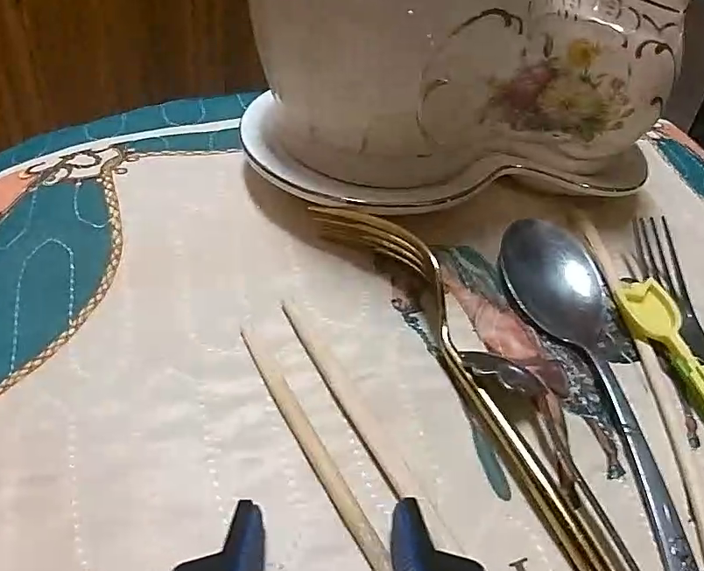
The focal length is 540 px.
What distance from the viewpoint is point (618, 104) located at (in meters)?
0.176

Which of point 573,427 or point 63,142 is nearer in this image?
point 573,427

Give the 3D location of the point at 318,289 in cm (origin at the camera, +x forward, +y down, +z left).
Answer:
(17.7, 0.1, 1.1)

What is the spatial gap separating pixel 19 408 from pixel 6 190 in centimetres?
11.9

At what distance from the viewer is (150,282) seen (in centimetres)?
17.0

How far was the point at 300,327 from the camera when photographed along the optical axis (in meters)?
0.165

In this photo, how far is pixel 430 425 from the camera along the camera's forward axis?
14.6 cm

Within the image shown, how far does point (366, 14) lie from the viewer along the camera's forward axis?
0.438 ft

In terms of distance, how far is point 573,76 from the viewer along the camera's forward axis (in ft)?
0.554

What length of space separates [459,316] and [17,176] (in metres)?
0.198

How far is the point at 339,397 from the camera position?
0.149 meters

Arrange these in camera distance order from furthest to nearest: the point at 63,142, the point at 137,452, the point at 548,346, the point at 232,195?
the point at 63,142, the point at 232,195, the point at 548,346, the point at 137,452

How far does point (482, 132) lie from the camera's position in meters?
0.179

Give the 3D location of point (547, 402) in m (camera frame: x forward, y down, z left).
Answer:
(0.153, 0.034, -0.060)

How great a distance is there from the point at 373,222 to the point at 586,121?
9.2 cm

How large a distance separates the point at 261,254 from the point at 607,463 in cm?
13.1
